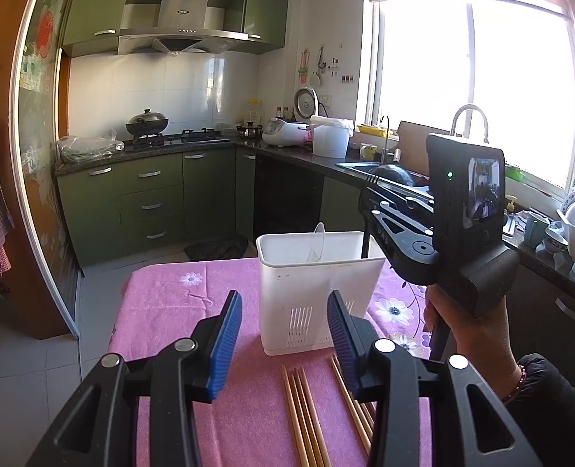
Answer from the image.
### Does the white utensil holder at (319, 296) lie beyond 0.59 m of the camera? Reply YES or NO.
NO

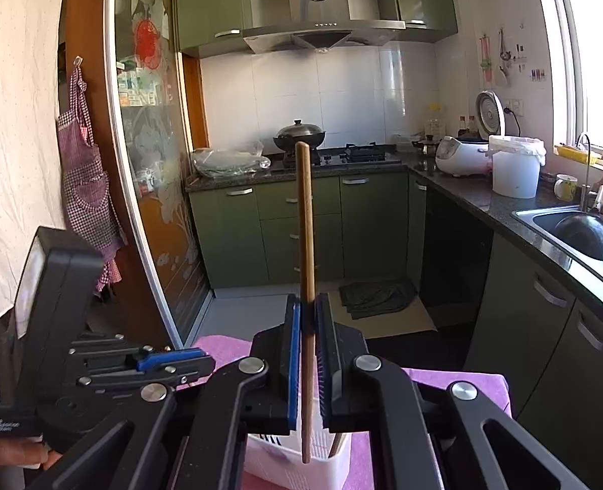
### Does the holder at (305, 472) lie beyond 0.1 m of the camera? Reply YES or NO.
YES

